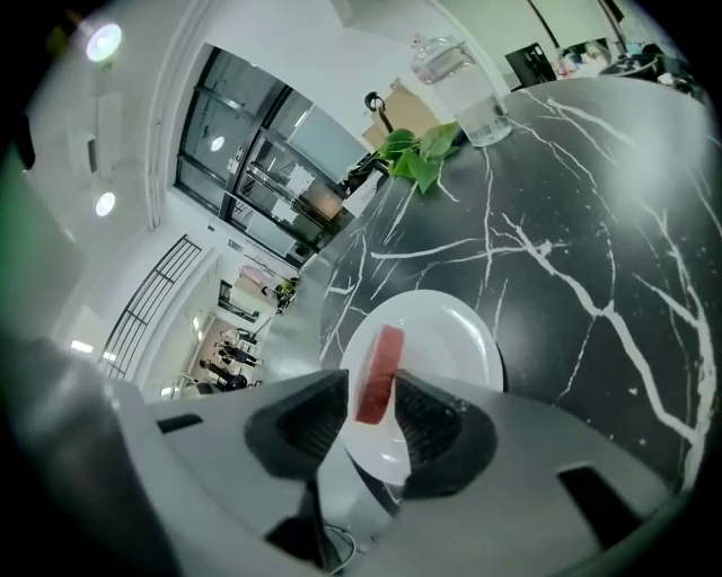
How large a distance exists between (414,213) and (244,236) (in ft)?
16.015

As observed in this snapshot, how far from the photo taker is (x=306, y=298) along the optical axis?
319.0cm

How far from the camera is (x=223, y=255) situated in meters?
3.926

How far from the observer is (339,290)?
1.073 feet

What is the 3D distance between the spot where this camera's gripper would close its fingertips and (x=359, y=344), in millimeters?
74

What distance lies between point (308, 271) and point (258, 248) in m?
1.451

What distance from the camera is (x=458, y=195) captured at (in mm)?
196

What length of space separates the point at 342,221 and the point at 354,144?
158.4cm

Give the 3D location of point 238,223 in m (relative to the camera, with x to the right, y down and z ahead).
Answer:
(-3.244, -1.633, 3.642)

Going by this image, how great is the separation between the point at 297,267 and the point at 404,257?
4.876m

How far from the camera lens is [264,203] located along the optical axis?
10.808 feet

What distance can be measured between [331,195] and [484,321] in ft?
12.297

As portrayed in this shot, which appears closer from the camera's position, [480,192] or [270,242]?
[480,192]

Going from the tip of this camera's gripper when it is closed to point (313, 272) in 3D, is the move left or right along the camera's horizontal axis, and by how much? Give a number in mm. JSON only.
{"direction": "left", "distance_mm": 1164}

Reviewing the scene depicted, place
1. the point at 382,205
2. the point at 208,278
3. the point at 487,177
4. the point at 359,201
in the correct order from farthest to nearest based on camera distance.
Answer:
the point at 208,278 > the point at 359,201 > the point at 382,205 > the point at 487,177

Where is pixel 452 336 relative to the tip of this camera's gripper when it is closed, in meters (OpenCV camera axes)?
(0.070, -0.018, 0.005)

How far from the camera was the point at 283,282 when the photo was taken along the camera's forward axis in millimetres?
4119

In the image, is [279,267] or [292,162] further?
[279,267]

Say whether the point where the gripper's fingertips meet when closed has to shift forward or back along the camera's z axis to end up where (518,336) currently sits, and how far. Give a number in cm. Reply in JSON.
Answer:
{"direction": "back", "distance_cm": 2.4}

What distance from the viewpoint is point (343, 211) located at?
344.5 centimetres

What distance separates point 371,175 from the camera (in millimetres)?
2378

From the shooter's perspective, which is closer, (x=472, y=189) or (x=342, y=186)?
(x=472, y=189)

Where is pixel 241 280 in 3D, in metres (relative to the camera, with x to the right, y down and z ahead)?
(-3.175, -0.184, 3.845)

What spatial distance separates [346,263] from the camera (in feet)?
1.219

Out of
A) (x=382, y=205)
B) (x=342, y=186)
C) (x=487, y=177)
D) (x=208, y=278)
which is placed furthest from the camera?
(x=208, y=278)

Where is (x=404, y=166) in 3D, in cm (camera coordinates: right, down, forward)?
(8.0, -24.6, 29.9)

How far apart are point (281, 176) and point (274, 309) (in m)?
3.161
